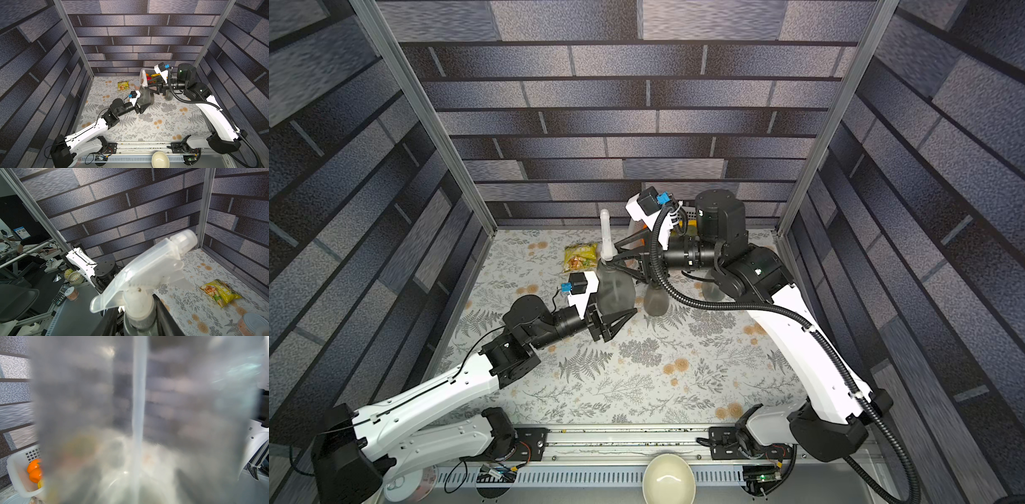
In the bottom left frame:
I'd like the distance from the camera to the spot at [39, 494]. In centimetres, please. 30.1
Compute the depth of the spot at [27, 400] in camera coordinates. In centimetres, please. 41.7
How far off is the spot at [29, 473] from the spot at [30, 473] (centimetres)? 2.3
How far off is the spot at [30, 473] from whoever took this picture (centimetres)? 38.0
